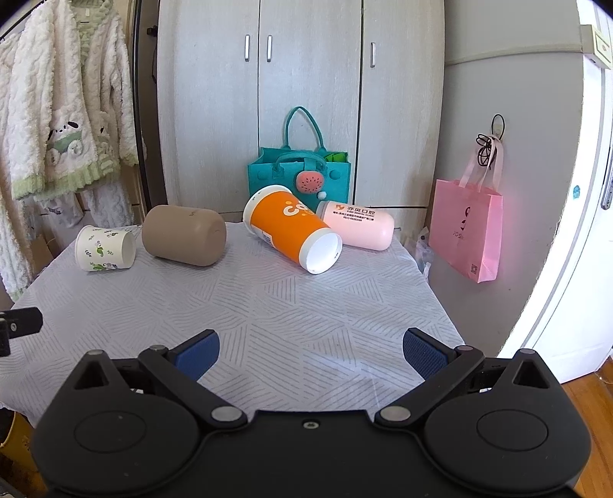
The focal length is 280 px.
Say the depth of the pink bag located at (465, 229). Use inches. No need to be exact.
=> Maybe 31 inches.
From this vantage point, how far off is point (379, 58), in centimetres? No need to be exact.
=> It's about 80 centimetres away.
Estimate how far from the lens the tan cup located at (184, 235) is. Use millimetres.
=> 338 millimetres, roughly.
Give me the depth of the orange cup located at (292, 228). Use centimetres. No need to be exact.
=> Maybe 36 centimetres.
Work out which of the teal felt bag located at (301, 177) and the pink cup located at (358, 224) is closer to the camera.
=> That would be the pink cup.
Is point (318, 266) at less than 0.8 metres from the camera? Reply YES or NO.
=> YES
